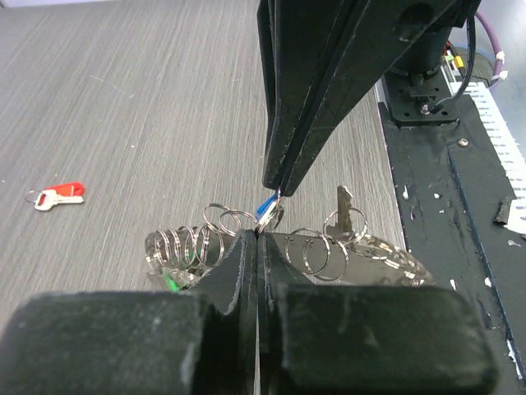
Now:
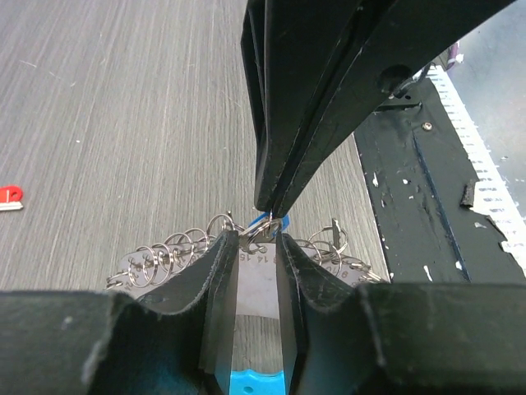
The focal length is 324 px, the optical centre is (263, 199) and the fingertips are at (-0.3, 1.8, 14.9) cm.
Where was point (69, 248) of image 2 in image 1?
[119, 239]
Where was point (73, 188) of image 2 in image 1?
[125, 187]
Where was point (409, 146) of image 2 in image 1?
[443, 161]
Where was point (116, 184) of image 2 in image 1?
[162, 185]
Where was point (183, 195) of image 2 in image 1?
[221, 198]
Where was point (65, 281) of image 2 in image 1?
[113, 267]
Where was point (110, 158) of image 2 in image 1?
[159, 162]
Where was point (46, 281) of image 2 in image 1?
[98, 266]
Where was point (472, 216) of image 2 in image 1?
[505, 234]
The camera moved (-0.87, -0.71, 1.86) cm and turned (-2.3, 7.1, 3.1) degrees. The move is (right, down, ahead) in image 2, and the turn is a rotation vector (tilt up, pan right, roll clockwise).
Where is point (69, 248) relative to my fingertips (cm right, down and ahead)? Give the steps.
In image 1: (119, 239)
Lens distortion: small
Corrected for the turn = (119, 239) rotated by (2.3, -7.1, -3.1) degrees = (71, 237)
Shift in y = 237 − 248 = -11 px
Pixels from centre = 237 − 199 = 38 px
Depth = (focal length × move down − pixels from centre × move ahead) / shift = (324 × (-0.71) − 38 × 1.86) / (-11) = (-230.04 − 70.68) / (-11) = -300.72 / (-11) = 27.3 cm
Right of the camera ≈ -16.5 cm
Down from the camera ≈ 4.2 cm
From the fingertips = (right, down, depth) − fingertips = (-16.5, 4.2, 27.3) − (-0.3, 1.8, 14.9) = (-16.2, 2.4, 12.4) cm
Would the fingertips close on that exact spot? no
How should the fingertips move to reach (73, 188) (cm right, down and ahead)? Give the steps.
In image 1: (125, 187)
Lens distortion: small
Corrected for the turn = (125, 187) rotated by (2.3, -7.1, -3.1) degrees = (73, 182)
Shift in y = 182 − 188 = -6 px, too small to triangulate
Depth by eye ≈ 30.6 cm
Right of the camera ≈ -18.2 cm
Down from the camera ≈ -1.1 cm
From the fingertips = (right, down, depth) − fingertips = (-18.2, -1.1, 30.6) − (-0.3, 1.8, 14.9) = (-17.9, -2.9, 15.7) cm
Would the fingertips close on that exact spot? no
